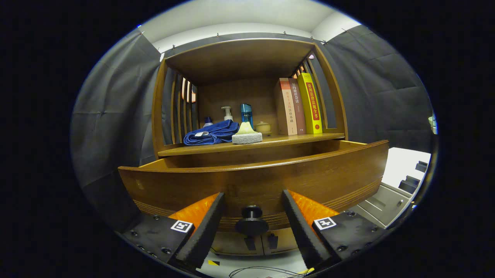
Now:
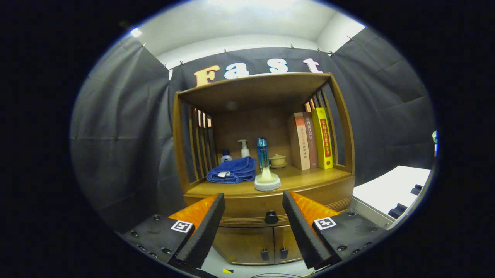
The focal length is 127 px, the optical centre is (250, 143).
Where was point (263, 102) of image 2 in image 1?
[248, 70]
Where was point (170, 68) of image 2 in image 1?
[162, 52]
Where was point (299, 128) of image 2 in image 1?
[284, 92]
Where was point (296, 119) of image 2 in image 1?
[281, 84]
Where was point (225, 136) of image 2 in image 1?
[209, 105]
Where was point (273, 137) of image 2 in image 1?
[259, 105]
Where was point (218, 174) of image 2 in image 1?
[195, 134]
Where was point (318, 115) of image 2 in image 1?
[303, 79]
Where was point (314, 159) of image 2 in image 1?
[302, 124]
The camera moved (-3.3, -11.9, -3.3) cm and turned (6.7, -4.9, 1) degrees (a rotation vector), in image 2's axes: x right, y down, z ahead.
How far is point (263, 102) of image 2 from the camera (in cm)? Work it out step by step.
In image 1: (248, 70)
Lens distortion: too large to triangulate
Depth ≈ 63.4 cm
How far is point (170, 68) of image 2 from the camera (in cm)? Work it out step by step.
In image 1: (162, 52)
Lens distortion: too large to triangulate
Depth ≈ 132.5 cm
